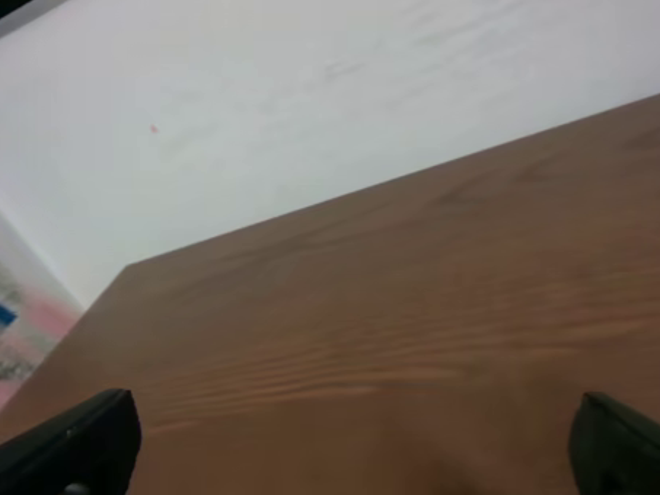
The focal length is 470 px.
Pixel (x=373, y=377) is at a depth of 34 cm.
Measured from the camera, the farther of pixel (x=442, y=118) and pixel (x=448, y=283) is pixel (x=442, y=118).
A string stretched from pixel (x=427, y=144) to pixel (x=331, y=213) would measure 16 cm.
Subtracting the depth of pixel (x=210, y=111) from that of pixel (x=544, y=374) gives -38 cm.
